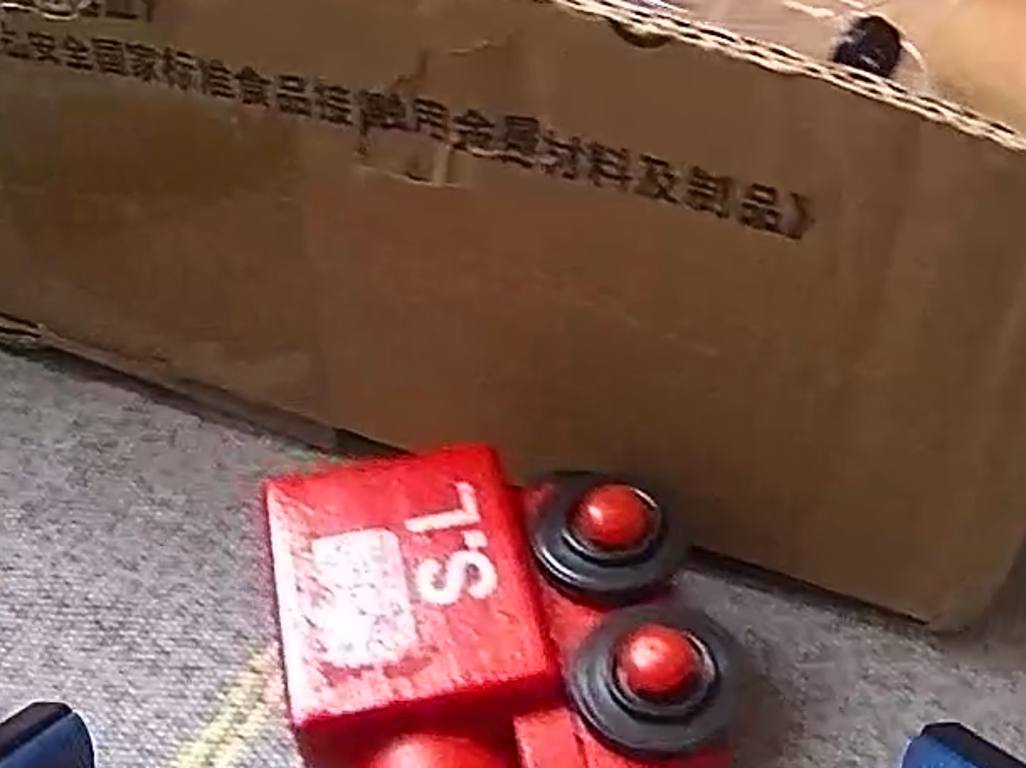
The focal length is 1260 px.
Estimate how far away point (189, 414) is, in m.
0.195
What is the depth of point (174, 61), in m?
0.148
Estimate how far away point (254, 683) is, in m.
0.162
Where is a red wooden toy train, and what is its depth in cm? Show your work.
Pixel: (502, 698)
Edge pixels: (285, 679), (742, 665)
Apparent span = √((742 - 285)² + (679 - 665)²) = 457 px
Physical span ≈ 4.9 cm
Depth = focal length × physical span / apparent span = 1260 × 4.9 / 457 = 13.5 cm
